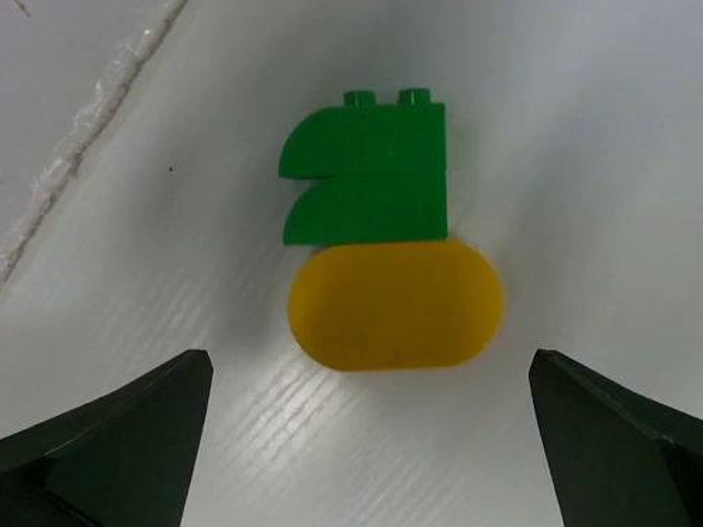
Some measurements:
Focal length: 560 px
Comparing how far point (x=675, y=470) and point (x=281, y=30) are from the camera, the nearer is point (x=675, y=470).
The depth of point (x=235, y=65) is one hundred eighty-two millimetres.
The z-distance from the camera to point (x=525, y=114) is one hundred eighty-one millimetres.
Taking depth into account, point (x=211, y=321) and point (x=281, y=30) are ninety-nine millimetres apart.
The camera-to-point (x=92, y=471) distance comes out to eighty-nine millimetres.
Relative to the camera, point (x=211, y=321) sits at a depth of one hundred ninety-three millimetres.
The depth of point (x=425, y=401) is one hundred ninety-four millimetres.
